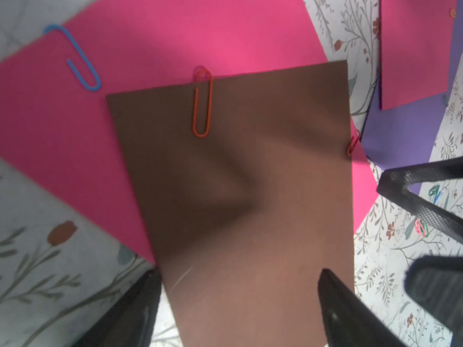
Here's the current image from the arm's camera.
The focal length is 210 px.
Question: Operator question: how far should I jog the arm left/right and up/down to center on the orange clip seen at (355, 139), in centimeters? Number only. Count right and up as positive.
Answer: 9.4, 2.8

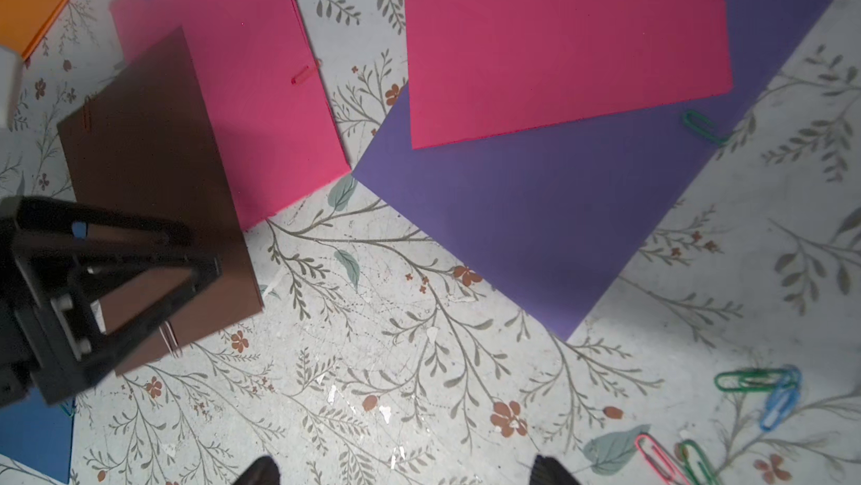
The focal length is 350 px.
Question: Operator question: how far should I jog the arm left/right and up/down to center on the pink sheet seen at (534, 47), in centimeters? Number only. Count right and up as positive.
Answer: 6.4, 10.5

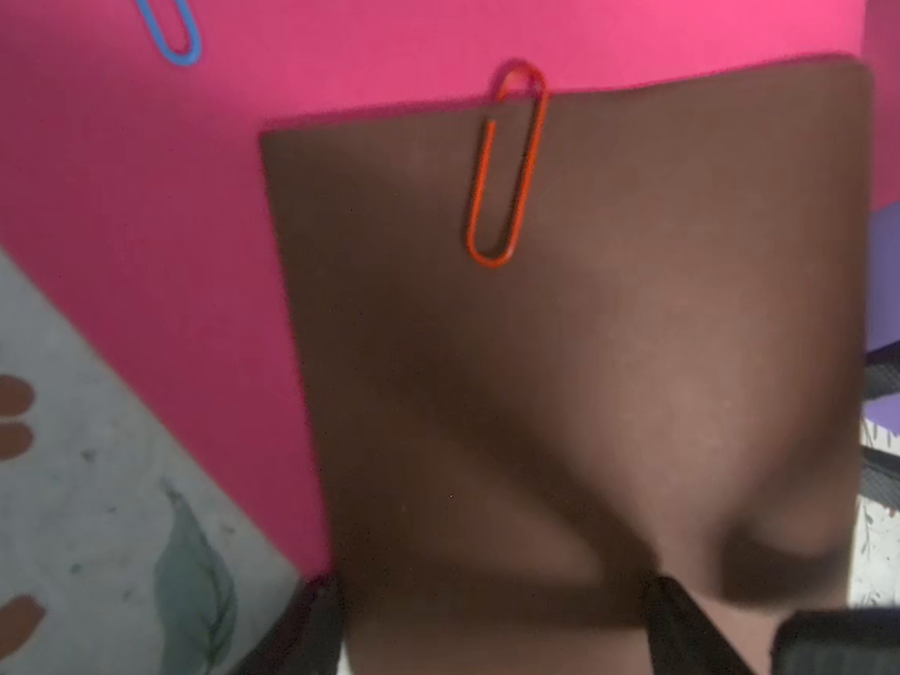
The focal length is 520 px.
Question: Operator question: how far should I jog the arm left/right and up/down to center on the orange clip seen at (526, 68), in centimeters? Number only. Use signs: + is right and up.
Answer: 0.7, 8.1

